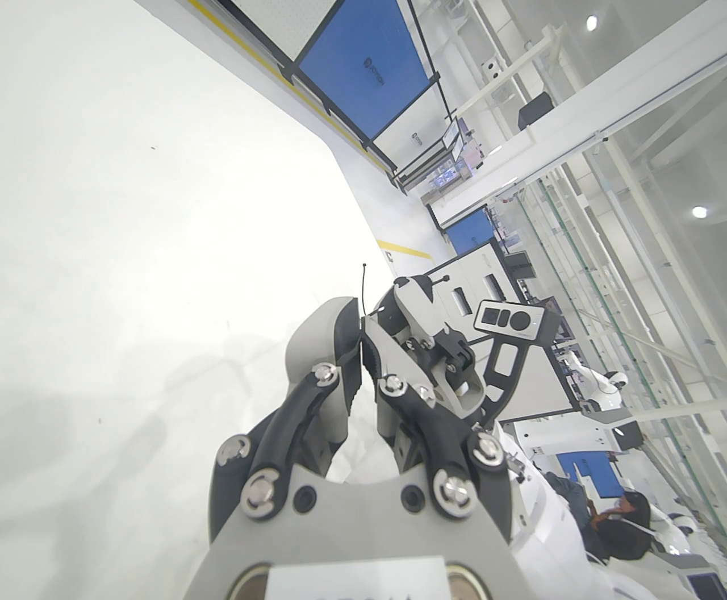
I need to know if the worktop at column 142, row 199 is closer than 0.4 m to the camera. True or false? true
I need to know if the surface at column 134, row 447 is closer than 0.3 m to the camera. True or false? true
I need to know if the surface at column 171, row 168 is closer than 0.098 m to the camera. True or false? false
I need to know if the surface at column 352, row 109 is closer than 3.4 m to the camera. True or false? true
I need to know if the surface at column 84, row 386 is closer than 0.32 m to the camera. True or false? true
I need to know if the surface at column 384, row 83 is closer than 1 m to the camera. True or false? false
